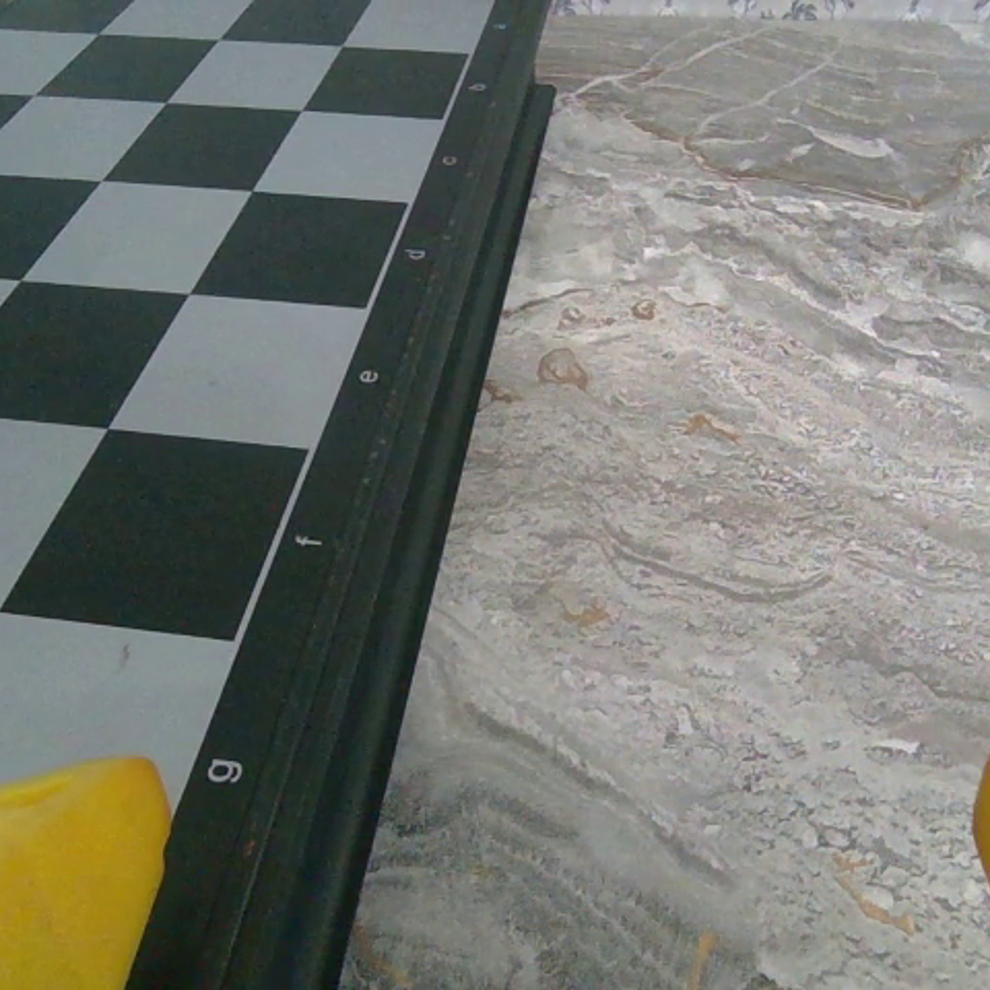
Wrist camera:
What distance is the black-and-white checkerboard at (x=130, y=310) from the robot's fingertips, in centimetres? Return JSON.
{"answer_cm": 14.6}
